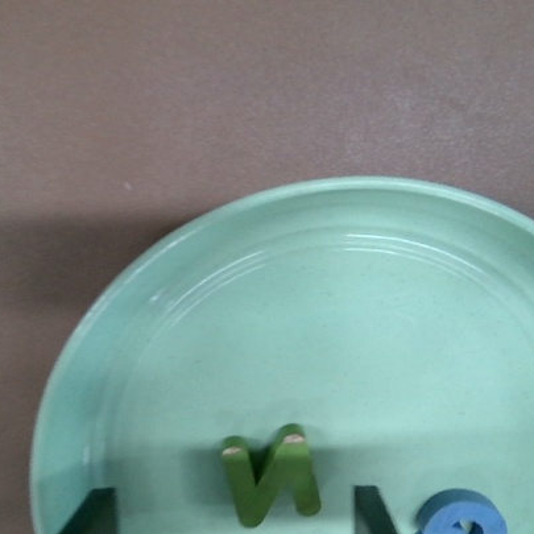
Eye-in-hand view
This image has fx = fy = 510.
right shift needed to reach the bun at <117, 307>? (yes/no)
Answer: Not in view.
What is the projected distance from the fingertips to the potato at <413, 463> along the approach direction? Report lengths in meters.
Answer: No potato in this image.
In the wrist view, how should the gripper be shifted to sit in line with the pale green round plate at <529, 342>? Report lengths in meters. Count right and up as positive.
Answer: [+0.097, +0.051]
